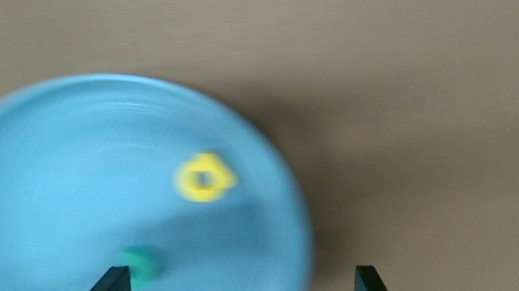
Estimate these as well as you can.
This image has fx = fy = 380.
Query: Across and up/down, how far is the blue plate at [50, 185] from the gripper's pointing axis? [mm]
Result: It's 110 millimetres left and 28 millimetres up in the gripper's frame.
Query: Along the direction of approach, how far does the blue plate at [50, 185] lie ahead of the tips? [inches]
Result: Still 1.9 inches.
